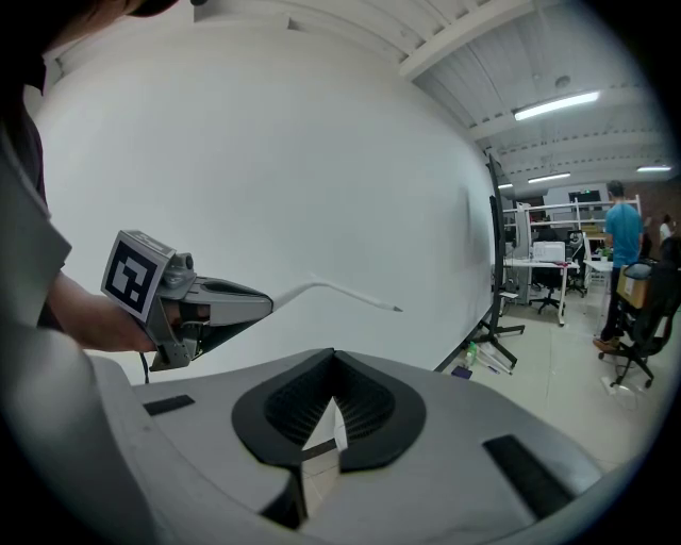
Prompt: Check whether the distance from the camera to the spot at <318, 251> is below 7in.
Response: no

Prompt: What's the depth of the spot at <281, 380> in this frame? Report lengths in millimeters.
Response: about 60mm

